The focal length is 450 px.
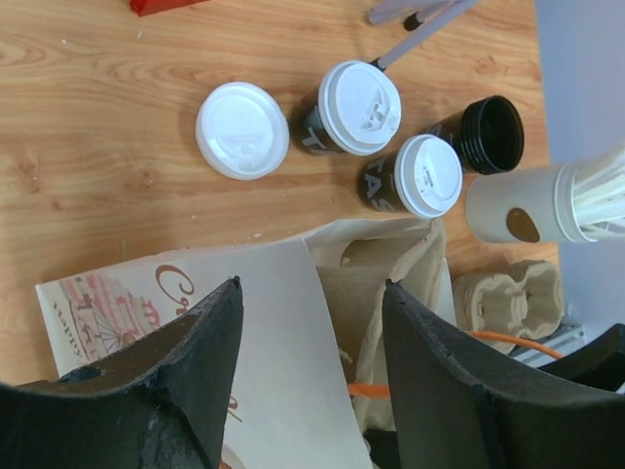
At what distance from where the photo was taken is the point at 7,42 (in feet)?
1.16

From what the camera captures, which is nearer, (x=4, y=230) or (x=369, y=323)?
(x=369, y=323)

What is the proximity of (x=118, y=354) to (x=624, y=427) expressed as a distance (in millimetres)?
77

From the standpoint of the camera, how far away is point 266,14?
1.582 feet

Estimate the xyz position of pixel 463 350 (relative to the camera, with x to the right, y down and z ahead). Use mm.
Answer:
(30, 23, 88)

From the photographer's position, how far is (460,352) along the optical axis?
0.09m

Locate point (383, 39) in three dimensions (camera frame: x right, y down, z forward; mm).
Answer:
(93, -253, 575)

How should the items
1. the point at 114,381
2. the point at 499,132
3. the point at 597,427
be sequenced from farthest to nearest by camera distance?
the point at 499,132 → the point at 114,381 → the point at 597,427

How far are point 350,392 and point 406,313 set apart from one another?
73 mm

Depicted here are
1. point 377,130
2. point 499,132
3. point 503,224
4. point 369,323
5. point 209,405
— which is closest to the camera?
point 209,405

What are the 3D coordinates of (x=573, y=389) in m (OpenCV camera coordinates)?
(0.040, 0.024, 0.068)

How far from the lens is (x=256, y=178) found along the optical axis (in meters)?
0.45

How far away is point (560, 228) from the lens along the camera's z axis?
54.8cm

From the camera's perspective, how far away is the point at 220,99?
0.42 m

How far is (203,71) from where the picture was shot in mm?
441

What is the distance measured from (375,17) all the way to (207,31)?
218 mm

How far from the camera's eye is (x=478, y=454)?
63 millimetres

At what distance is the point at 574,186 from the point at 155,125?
47.3 cm

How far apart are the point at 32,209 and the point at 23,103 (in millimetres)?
86

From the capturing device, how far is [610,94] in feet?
2.42

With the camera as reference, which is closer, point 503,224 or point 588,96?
point 503,224

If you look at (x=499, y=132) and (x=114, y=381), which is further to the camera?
(x=499, y=132)

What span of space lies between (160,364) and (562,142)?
905mm
